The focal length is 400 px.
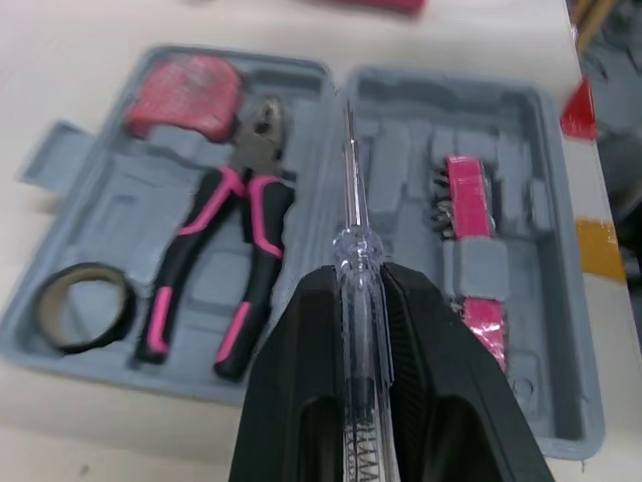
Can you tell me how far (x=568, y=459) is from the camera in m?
0.15

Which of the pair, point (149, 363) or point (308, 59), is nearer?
point (149, 363)

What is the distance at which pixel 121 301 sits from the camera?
6.82 inches

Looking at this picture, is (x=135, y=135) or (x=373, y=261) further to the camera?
(x=135, y=135)

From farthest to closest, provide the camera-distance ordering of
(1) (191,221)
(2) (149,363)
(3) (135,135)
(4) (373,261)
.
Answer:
(3) (135,135) → (1) (191,221) → (2) (149,363) → (4) (373,261)

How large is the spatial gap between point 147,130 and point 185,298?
107 millimetres

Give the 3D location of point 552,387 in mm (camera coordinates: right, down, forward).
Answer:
(96, 61, 162)

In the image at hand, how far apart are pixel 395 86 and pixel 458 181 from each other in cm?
8.0

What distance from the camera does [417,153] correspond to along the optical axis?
0.724ft

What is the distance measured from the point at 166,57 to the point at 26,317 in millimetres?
170

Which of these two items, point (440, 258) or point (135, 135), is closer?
point (440, 258)

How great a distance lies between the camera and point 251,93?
241 millimetres

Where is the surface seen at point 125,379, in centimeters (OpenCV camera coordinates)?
(-7.8, 5.6, 15.7)

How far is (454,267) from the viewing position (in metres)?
0.18

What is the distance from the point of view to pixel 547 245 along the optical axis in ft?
0.62

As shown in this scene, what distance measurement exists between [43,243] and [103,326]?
5.6cm

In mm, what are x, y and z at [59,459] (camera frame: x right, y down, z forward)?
(-103, 86, 153)

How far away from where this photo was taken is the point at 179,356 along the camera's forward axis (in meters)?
0.16

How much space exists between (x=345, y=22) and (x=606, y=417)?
0.941 ft

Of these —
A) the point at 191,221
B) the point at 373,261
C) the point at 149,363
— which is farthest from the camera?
the point at 191,221

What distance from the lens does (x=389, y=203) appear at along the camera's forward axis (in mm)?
201

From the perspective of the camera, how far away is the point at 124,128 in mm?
225

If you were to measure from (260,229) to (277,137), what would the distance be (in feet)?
0.20
